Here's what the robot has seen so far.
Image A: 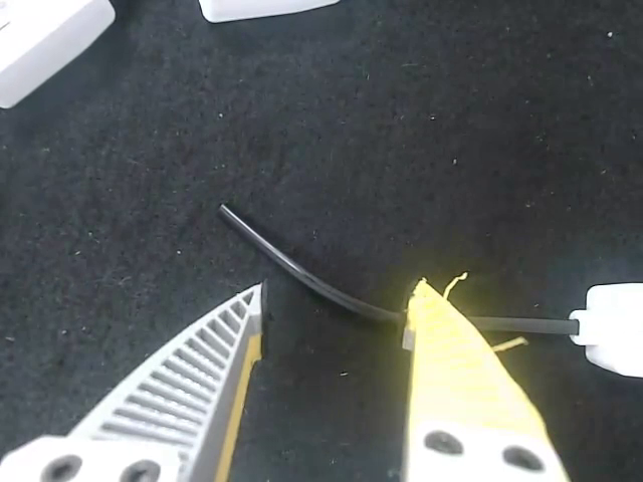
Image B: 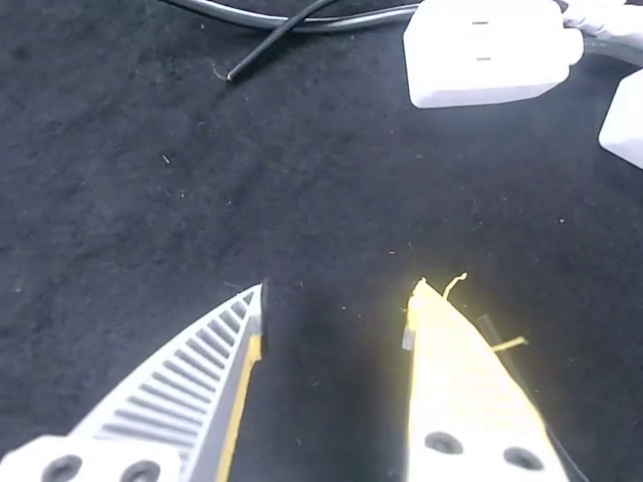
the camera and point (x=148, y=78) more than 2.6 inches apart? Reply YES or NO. YES
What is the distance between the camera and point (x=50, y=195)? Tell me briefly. Roughly 5.8 inches from the viewpoint.
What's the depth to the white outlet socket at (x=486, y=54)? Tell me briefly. That's 5.7 inches.
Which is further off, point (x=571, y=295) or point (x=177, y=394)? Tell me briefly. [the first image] My answer is point (x=571, y=295).
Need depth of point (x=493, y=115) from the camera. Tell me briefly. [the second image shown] It's roughly 6.6 inches from the lens.
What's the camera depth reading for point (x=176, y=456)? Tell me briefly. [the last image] The camera is 2.8 inches from point (x=176, y=456).
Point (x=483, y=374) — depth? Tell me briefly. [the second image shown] 3.6 inches or so.
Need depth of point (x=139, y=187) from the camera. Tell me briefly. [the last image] Roughly 6.0 inches from the viewpoint.
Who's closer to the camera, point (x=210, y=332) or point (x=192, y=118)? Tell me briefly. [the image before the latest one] Point (x=210, y=332) is the nearer one.
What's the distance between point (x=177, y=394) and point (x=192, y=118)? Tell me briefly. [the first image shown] Around 4.1 inches, point to point.
